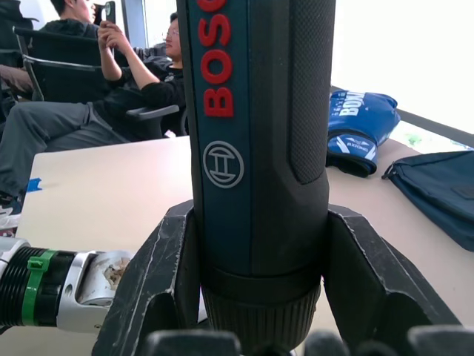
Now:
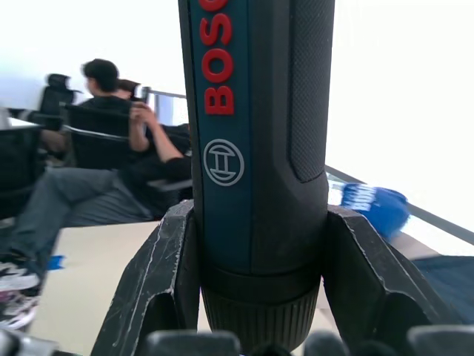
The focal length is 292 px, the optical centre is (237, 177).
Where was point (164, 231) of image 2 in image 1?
on the gripper
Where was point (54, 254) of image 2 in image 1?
[30, 178]
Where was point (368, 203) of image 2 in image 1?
[356, 111]
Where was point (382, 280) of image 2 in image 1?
on the gripper
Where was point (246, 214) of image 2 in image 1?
on the gripper
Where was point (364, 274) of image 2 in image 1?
on the gripper
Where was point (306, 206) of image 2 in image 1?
on the gripper
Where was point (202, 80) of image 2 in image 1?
on the gripper
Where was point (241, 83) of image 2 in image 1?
on the gripper
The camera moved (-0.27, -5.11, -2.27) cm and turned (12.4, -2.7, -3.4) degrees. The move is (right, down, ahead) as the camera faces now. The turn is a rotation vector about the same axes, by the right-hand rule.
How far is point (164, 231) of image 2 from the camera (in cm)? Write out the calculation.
Same point in image 1: it moves with the camera, so can't triangulate
Depth ≈ 7.3 cm
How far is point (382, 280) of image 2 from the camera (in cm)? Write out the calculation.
Same point in image 1: it moves with the camera, so can't triangulate
Depth ≈ 5.8 cm
